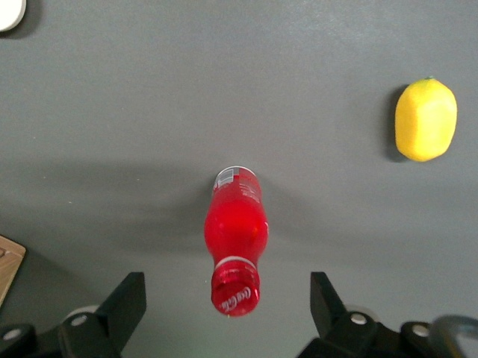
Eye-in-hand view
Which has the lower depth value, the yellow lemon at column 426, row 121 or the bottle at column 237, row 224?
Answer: That's the bottle.
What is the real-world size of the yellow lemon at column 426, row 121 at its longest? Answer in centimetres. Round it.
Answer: Approximately 8 centimetres.
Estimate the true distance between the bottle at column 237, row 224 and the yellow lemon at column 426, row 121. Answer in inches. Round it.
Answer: It's about 8 inches.
